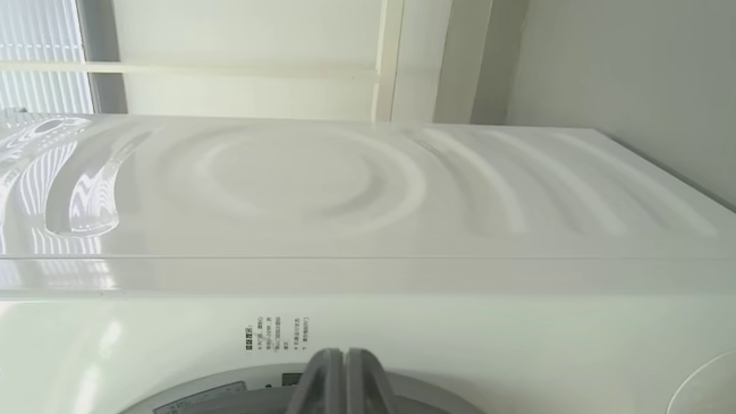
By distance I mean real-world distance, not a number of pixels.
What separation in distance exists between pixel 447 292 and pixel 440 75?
105.5 centimetres

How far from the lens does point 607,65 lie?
88.7cm

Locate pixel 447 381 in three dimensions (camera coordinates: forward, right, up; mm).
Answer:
(438, 63, -139)

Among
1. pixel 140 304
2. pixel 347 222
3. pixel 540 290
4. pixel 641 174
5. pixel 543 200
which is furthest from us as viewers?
pixel 641 174

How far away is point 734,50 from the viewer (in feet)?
2.14

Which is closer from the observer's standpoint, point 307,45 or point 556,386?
point 556,386

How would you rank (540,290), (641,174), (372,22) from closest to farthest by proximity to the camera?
(540,290) → (641,174) → (372,22)

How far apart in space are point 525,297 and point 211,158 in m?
0.37

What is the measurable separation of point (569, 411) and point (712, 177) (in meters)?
0.35

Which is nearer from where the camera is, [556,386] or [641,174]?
[556,386]

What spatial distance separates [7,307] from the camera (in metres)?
0.35

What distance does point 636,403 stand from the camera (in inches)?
18.97

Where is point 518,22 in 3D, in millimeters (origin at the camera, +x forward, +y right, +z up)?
(1159, 278, 340)

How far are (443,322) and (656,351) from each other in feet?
0.62

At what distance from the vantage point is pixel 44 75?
127.0 cm

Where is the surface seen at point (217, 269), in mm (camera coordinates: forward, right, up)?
(406, -113, -45)

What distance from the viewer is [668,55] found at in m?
0.76

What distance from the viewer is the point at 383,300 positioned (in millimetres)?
398

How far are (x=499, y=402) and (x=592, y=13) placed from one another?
2.289 ft

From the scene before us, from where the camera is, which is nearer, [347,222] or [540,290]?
[540,290]

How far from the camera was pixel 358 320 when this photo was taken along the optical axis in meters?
0.40

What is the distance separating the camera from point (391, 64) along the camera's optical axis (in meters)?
1.34

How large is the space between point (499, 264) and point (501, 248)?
2.7 cm
